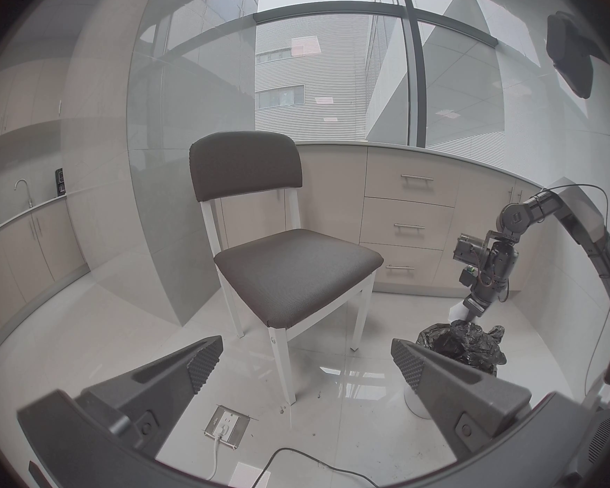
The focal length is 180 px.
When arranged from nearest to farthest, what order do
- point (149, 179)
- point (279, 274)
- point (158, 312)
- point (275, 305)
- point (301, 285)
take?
point (275, 305) → point (301, 285) → point (279, 274) → point (149, 179) → point (158, 312)

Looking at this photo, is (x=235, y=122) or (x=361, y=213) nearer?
(x=361, y=213)

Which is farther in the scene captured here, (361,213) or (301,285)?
(361,213)

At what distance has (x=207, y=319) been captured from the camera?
2.635ft

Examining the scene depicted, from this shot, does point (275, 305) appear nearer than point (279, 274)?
Yes

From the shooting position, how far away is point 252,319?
835 millimetres

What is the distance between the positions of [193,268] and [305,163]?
0.751 m

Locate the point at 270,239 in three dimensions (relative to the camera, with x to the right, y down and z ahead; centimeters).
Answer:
(-11.6, -1.3, 59.8)

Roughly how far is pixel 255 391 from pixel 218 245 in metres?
0.518

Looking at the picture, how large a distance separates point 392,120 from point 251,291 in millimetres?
1410

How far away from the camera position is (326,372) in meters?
0.580

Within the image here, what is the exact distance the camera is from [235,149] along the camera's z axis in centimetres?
48.7

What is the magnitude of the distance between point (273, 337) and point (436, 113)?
1540mm

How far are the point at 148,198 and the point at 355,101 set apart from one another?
1389 millimetres

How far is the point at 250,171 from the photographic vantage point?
1.754 feet

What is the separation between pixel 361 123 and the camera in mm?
1141

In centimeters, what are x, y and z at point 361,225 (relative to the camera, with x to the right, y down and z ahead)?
(27.0, -9.2, 84.3)

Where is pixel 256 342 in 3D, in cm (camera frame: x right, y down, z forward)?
(-21.1, 42.7, 70.2)

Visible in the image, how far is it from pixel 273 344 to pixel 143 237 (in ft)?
2.092

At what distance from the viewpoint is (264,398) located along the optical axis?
0.478 m

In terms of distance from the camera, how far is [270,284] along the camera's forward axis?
363 millimetres

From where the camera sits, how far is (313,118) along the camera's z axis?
1.190m

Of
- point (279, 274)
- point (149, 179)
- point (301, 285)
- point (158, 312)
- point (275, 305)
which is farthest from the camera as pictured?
point (158, 312)
